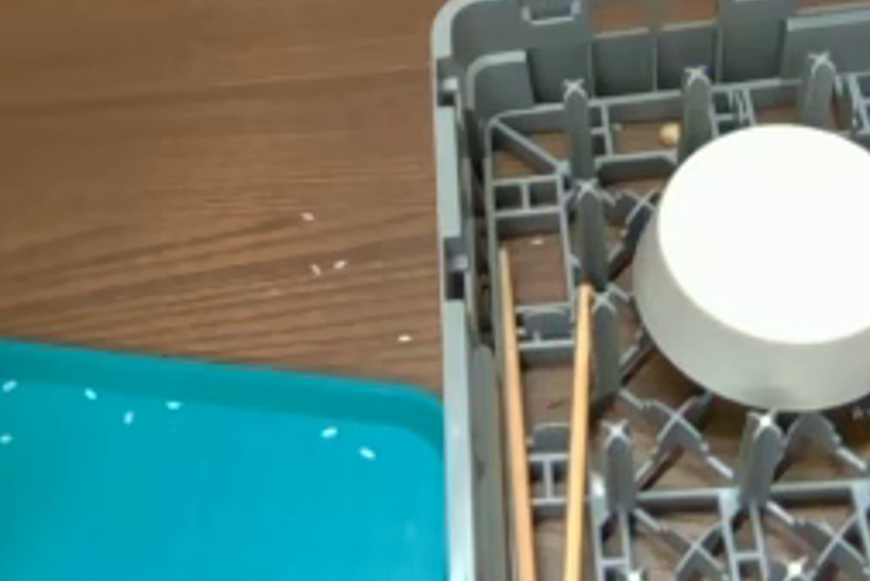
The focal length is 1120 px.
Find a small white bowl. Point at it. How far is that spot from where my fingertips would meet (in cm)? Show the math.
Where the fingertips would meet: pixel (369, 549), depth: about 9.5 cm
Small white bowl: pixel (782, 300), depth: about 41.7 cm
Forward = object depth - fingertip depth = 41.7 - 9.5 = 32.2 cm
Right of the fingertips: about 15.4 cm
Down from the fingertips: about 2.5 cm
Straight-line distance = sqrt(forward^2 + right^2 + down^2) = sqrt(32.2^2 + 15.4^2 + 2.5^2) = 35.8 cm
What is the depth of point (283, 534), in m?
0.496
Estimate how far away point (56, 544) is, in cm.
51.6
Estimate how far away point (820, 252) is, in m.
0.423
